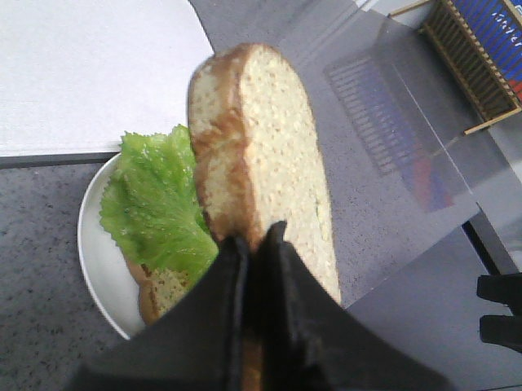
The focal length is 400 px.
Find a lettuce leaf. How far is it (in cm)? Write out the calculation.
Location: (151, 213)
Opposite edges: (134, 133), (167, 268)
Apparent size = √((167 - 134)² + (268 - 133)²) = 139 px
Real size ≈ 10.6 cm
Distance from the camera = focal length × real size / apparent size = 400 × 10.6 / 139 = 30.5 cm
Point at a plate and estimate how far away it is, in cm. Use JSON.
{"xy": [112, 288], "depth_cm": 27.5}
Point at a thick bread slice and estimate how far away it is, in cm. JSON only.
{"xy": [259, 173], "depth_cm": 11.9}
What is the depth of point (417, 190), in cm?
73.4
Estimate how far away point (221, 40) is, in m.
0.535
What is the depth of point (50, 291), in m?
0.255
